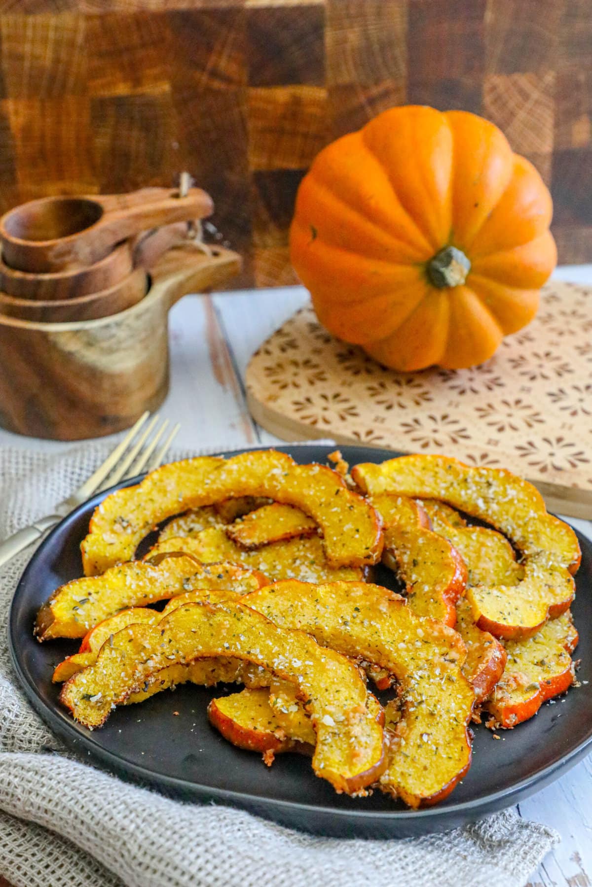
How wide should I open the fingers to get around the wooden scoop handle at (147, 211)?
0.8 in
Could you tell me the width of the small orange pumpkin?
5.5 in
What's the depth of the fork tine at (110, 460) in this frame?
27.3 in
